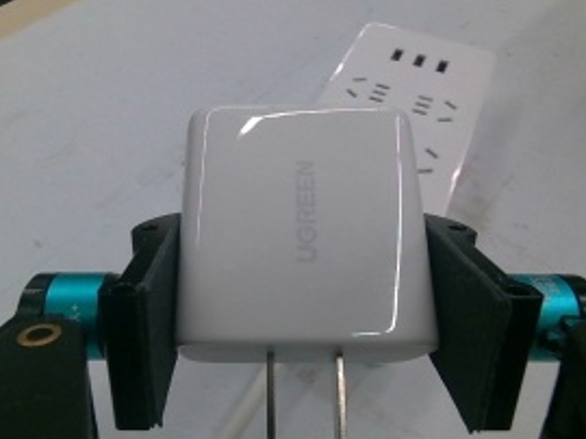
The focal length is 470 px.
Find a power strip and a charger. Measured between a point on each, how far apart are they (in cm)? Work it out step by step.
Power strip: at (419, 74), depth ≈ 28.1 cm
Charger: at (304, 283), depth ≈ 7.7 cm
Offset in the image plane ≈ 14.1 cm
Depth offset = 28.1 - 7.7 = 20.4 cm
Straight-line distance = √(offset in the image plane² + depth offset²) = √(14.1² + 20.4²) = 24.8 cm
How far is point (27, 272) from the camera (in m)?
0.242
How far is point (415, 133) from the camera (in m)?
0.252
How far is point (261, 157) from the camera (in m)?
0.086
